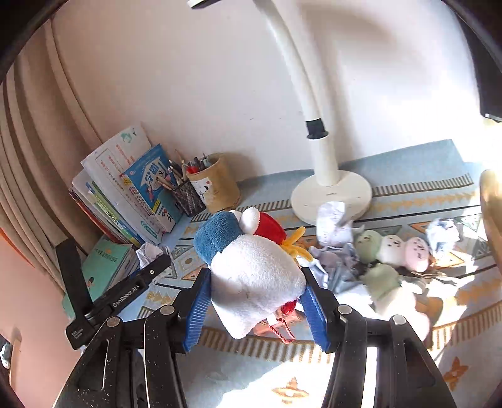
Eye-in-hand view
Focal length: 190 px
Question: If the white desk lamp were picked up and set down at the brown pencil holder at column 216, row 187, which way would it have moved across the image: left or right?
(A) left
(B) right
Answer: A

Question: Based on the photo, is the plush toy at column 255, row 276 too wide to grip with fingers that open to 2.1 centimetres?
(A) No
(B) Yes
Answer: B

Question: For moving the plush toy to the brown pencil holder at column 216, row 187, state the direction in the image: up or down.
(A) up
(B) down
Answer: A

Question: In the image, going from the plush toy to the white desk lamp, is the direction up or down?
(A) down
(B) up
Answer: B

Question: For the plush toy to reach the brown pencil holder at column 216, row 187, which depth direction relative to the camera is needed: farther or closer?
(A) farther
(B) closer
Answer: A

